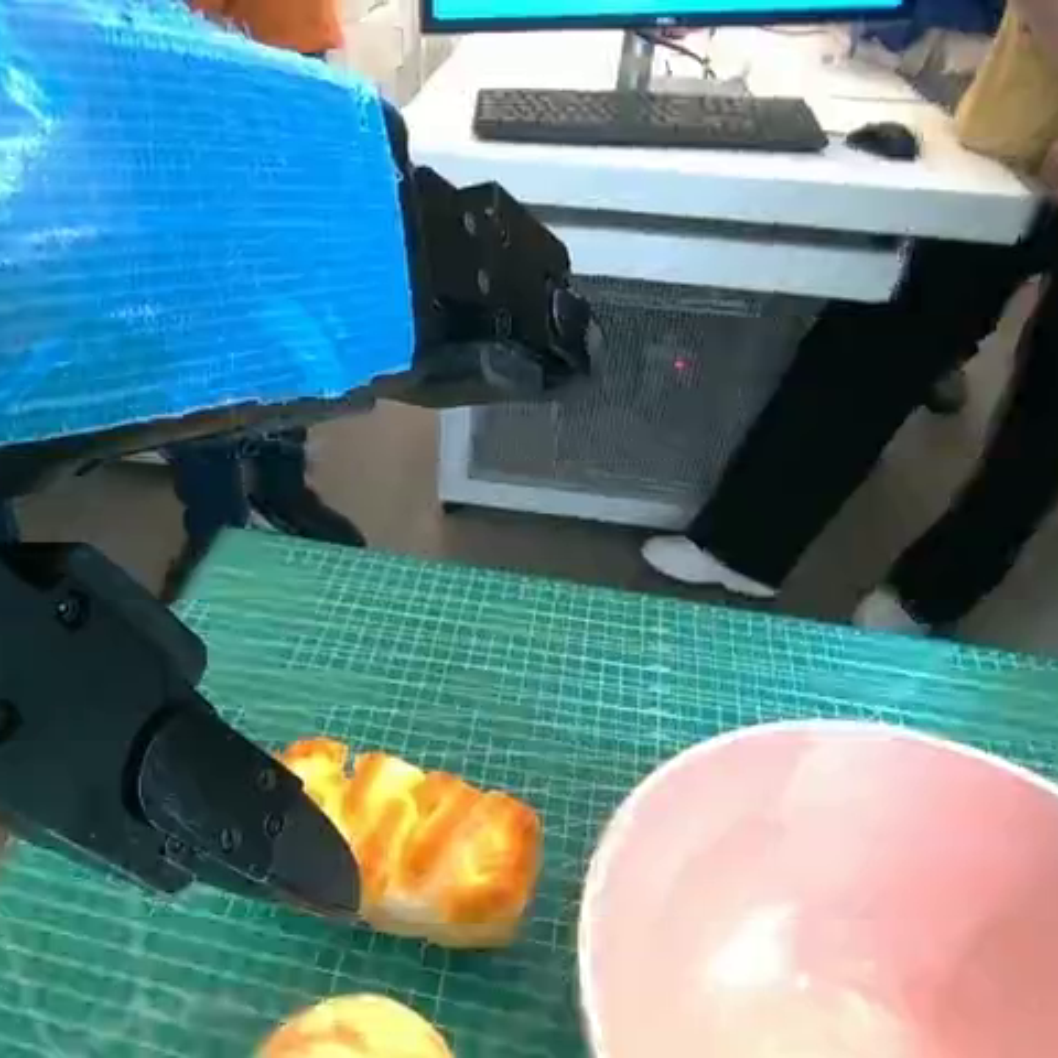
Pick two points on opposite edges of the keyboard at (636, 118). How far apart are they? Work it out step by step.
True size ≈ 41.9 cm
Opposite edges: (475, 112), (818, 125)
Size in the image = √((818 − 475)² + (125 − 112)²) = 343 px
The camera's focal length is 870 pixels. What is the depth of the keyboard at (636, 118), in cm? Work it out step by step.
Depth = focal length × true size / size in the image = 870 × 41.9 / 343 = 106.3 cm
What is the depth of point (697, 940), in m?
0.300
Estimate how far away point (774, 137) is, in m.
0.998
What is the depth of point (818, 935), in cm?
31.4
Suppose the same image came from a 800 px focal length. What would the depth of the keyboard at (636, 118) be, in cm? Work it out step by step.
Depth = focal length × true size / size in the image = 800 × 41.9 / 343 = 97.7 cm
